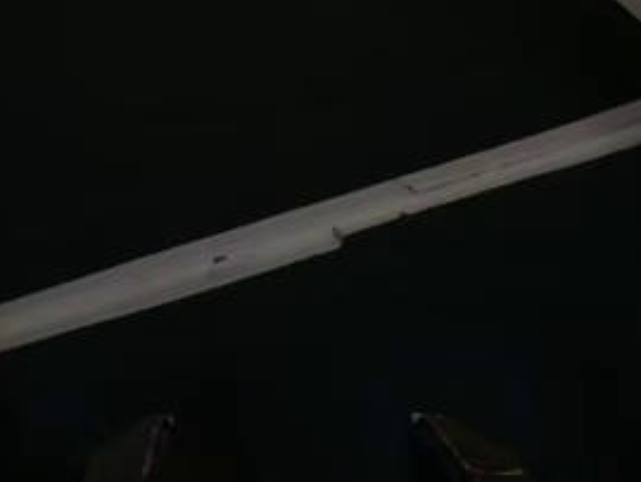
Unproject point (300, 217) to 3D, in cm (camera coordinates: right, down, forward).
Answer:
(-2.3, -2.5, 111.6)

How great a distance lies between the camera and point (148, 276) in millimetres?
1058

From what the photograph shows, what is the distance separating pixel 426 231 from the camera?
108.7 cm

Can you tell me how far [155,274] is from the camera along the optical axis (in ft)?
3.480

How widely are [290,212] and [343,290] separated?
0.452ft

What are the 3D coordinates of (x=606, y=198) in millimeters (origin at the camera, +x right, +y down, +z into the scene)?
(317, -45, 1113)

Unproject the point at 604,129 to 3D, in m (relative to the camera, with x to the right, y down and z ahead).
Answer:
(0.337, -0.130, 1.200)

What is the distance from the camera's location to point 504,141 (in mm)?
1194

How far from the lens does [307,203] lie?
1.131m

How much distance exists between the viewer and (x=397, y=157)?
3.865 ft

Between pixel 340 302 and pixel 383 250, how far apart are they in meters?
0.088

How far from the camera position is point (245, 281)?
3.437ft

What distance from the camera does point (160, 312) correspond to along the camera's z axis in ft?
3.344

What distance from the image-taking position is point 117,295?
1.040 meters
